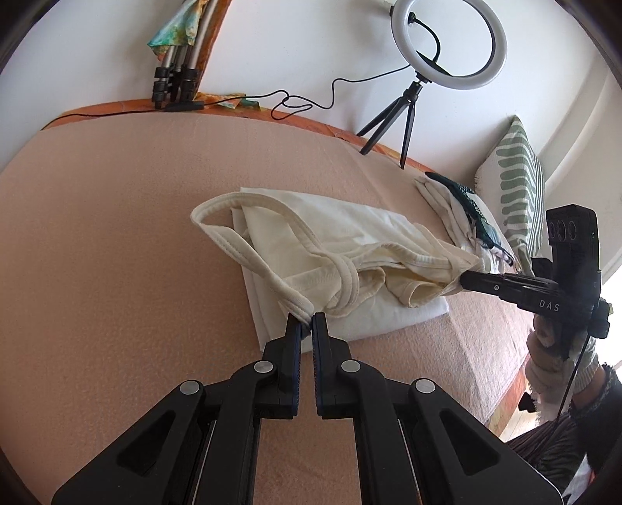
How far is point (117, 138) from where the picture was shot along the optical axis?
210 mm

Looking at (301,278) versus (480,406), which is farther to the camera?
(480,406)

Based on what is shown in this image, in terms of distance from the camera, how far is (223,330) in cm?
14.1

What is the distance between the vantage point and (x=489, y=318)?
27.5cm

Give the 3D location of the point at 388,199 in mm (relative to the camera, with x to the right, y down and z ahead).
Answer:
(126, -88, 344)

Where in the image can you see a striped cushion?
(513, 183)

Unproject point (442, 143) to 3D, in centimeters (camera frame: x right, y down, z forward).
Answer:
(43.2, -36.2, 60.2)

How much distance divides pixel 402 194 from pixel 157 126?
41.2 centimetres

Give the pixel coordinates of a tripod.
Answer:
(447, 47)

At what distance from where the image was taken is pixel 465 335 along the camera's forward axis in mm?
225

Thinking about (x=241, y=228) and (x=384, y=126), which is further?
(x=384, y=126)

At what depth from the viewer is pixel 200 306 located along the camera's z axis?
14.4 centimetres

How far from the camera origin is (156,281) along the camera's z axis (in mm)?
140

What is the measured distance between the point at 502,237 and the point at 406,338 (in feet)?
1.552

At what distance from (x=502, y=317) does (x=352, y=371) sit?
404mm

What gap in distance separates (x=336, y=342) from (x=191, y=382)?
0.187 ft

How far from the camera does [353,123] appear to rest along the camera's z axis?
0.507 metres

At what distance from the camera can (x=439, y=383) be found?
0.556 feet

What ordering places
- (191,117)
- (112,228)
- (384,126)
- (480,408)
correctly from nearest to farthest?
(112,228) < (480,408) < (191,117) < (384,126)
